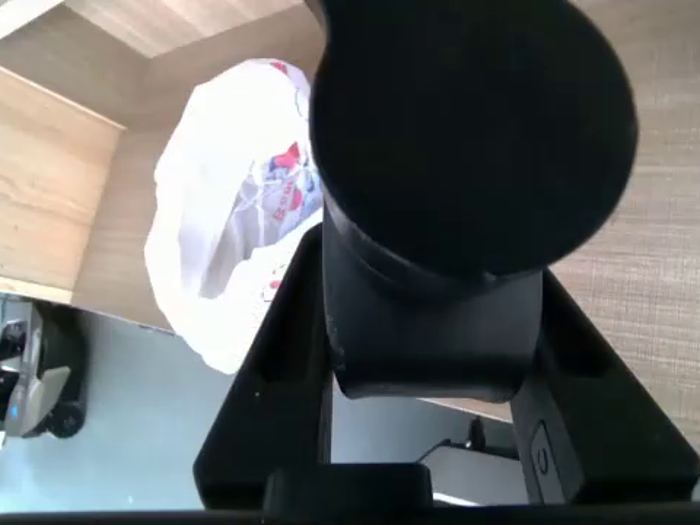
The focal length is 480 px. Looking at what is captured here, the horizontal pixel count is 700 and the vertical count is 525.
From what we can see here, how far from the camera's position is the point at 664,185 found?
0.331 metres

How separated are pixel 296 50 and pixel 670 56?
46.3 centimetres

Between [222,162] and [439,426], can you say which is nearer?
[222,162]

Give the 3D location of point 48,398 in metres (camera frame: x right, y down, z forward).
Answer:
(-1.173, 0.532, 1.858)

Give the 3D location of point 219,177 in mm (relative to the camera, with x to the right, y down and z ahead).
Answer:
(-168, -110, 611)

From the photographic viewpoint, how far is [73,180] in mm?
828

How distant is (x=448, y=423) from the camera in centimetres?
110.5

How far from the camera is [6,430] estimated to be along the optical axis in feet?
6.112

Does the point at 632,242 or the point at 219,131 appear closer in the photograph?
the point at 632,242

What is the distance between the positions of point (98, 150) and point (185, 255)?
39.5cm

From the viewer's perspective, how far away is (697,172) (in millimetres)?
319

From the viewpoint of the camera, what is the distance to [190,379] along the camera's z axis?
169.9cm

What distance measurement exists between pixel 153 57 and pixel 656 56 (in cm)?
84.7

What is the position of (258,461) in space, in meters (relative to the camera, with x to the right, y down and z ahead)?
(-0.014, 0.029, 0.070)

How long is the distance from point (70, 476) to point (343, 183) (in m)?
2.359

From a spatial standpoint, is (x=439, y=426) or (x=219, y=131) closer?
(x=219, y=131)

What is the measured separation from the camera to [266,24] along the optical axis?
2.340 feet

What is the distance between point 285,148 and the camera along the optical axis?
1.872 ft

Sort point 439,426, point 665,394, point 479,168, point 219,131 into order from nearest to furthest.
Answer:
point 479,168
point 665,394
point 219,131
point 439,426

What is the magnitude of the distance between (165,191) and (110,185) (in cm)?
35.6

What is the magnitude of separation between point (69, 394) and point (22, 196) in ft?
4.756

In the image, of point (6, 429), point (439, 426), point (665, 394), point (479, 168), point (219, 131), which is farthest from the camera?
point (6, 429)

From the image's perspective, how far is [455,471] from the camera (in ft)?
2.786
